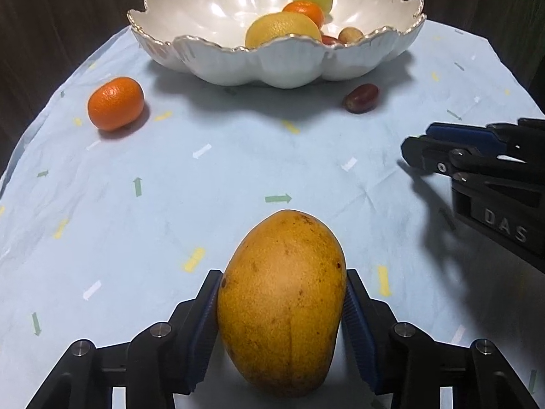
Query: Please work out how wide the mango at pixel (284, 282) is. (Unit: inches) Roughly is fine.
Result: about 2 inches
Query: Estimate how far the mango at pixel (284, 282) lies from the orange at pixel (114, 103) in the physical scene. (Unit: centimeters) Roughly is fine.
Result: about 17 centimeters
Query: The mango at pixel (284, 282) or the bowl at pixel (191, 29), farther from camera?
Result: the bowl
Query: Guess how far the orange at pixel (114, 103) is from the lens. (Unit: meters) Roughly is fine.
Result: about 0.17 meters
